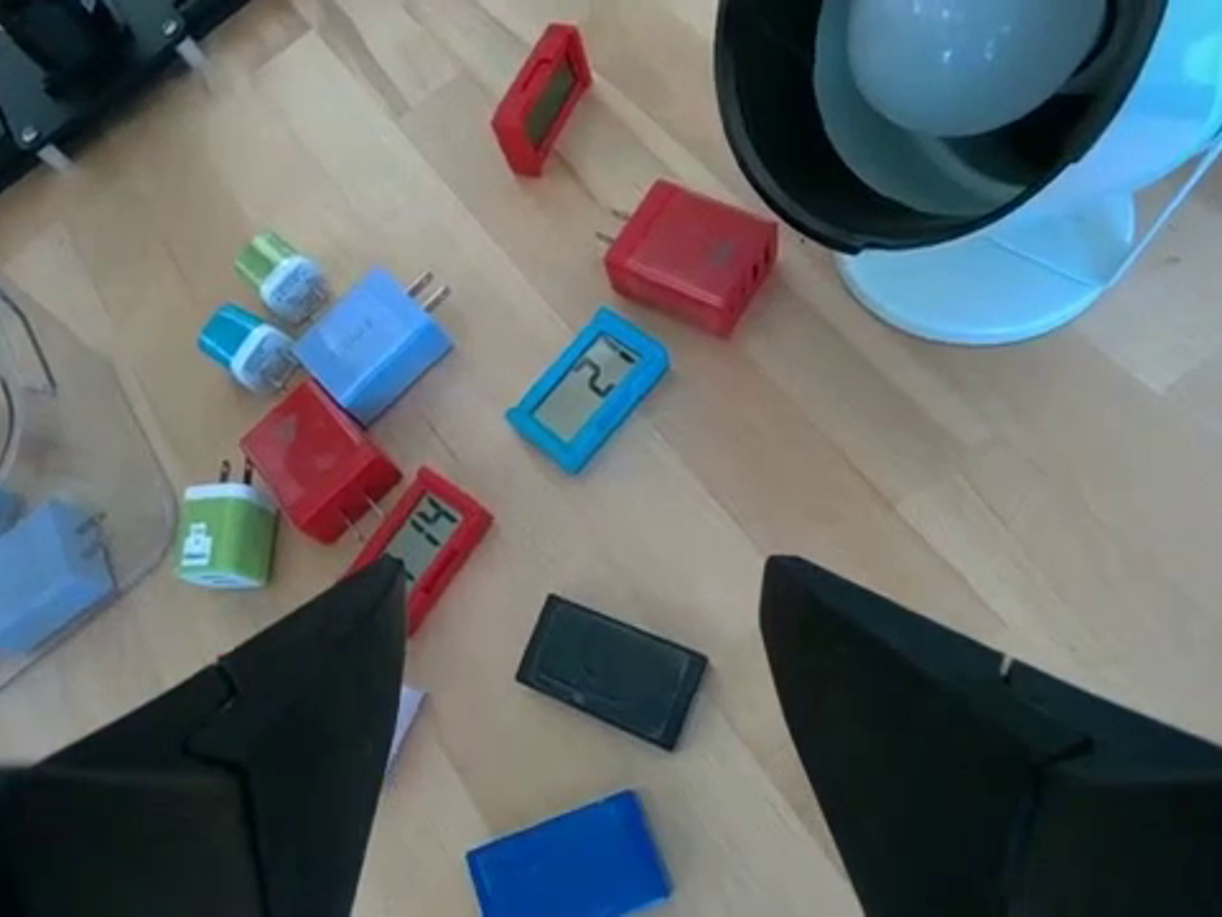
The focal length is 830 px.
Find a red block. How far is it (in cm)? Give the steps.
Pixel: (696, 255)
Edges: (622, 227), (763, 287)
Size in the image = √((763 - 622)² + (287 - 227)²) = 153 px
True size ≈ 6.3 cm
Distance from the camera = focal length × true size / size in the image = 830 × 6.3 / 153 = 34.2 cm
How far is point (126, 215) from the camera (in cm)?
48.3
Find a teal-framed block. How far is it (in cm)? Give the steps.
Pixel: (589, 390)
Edges: (537, 449), (642, 331)
Size in the image = √((642 - 537)² + (449 - 331)²) = 158 px
True size ≈ 6.5 cm
Distance from the camera = focal length × true size / size in the image = 830 × 6.5 / 158 = 34.1 cm
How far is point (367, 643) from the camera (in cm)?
8.5
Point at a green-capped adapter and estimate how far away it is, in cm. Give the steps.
Pixel: (227, 541)
Edges: (179, 526), (278, 526)
Size in the image = 278 - 179 = 99 px
True size ≈ 4.1 cm
Distance from the camera = focal length × true size / size in the image = 830 × 4.1 / 99 = 34.4 cm
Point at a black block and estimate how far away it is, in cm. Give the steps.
Pixel: (614, 673)
Edges: (531, 640), (692, 705)
Size in the image = √((692 - 531)² + (705 - 640)²) = 174 px
True size ≈ 6.1 cm
Distance from the camera = focal length × true size / size in the image = 830 × 6.1 / 174 = 29.1 cm
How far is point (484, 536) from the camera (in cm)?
34.3
